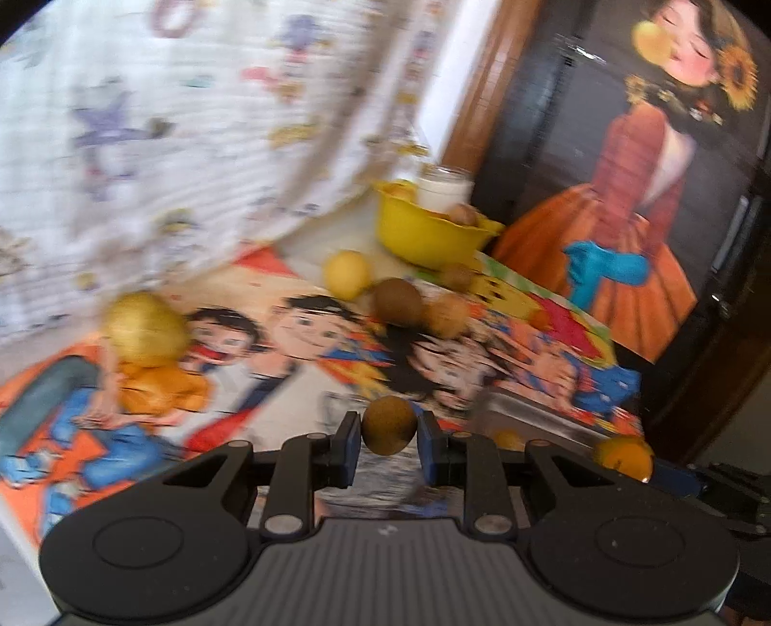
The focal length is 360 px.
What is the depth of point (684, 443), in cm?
68.8
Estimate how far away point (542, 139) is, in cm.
71.3
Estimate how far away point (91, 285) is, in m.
0.168
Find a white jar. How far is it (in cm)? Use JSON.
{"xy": [443, 188], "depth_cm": 48.2}
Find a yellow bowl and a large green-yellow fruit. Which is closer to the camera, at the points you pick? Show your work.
Yellow bowl: at (427, 240), depth ≈ 49.5 cm
Large green-yellow fruit: at (346, 270), depth ≈ 37.3 cm
Comparison: 37.3 < 49.5
Answer: large green-yellow fruit
